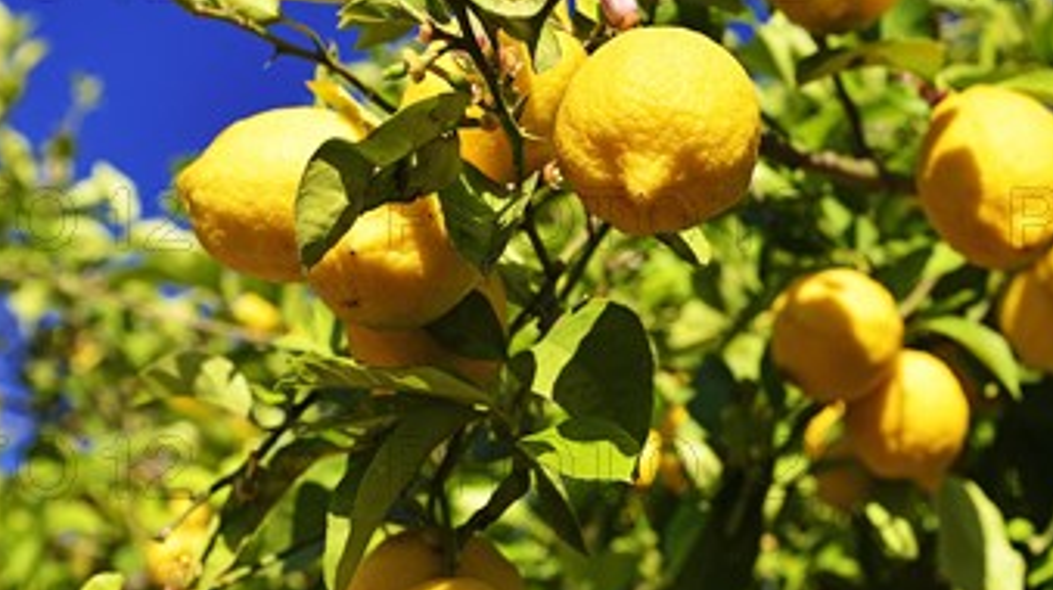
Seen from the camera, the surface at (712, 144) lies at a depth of 58.8 cm.
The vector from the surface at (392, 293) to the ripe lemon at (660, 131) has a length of 11.1 cm.
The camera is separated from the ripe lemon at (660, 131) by 57.6 cm.
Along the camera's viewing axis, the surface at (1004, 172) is 76.2 cm out.
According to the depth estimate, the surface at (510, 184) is 66.6 cm from the camera.
